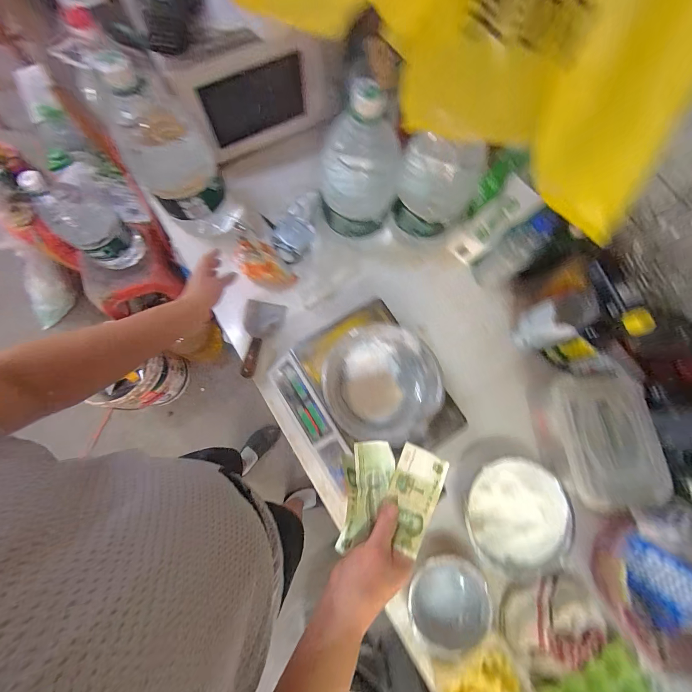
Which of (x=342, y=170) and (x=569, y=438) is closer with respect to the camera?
(x=569, y=438)

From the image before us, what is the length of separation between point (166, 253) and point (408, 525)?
1.369 m

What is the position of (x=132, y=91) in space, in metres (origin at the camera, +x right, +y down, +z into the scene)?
(-0.364, -0.434, 0.520)

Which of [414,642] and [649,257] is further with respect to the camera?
[414,642]

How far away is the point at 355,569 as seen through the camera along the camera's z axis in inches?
13.67

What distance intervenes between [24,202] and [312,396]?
1169mm

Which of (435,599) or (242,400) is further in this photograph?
(242,400)

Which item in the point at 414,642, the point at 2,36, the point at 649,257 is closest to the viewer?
the point at 649,257

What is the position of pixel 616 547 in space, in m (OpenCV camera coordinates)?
(0.535, 0.399, 0.603)

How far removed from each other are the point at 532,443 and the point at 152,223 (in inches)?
59.41

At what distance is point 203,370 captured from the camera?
1501mm

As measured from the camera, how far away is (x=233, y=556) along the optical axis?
1.021 feet

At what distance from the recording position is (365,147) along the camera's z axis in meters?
0.624

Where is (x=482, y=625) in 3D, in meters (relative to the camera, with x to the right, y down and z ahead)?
(0.267, 0.545, 0.595)

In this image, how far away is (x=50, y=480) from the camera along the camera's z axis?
0.254m

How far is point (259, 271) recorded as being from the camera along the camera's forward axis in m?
0.738

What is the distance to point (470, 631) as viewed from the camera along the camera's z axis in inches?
23.32

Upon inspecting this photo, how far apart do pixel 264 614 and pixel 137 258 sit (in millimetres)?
1259

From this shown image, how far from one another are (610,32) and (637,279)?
0.588m

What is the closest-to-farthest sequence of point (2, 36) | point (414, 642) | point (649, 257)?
1. point (649, 257)
2. point (414, 642)
3. point (2, 36)

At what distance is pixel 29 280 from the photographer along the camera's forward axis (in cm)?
131.4

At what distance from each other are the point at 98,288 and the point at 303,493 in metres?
1.141

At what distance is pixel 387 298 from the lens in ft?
2.669
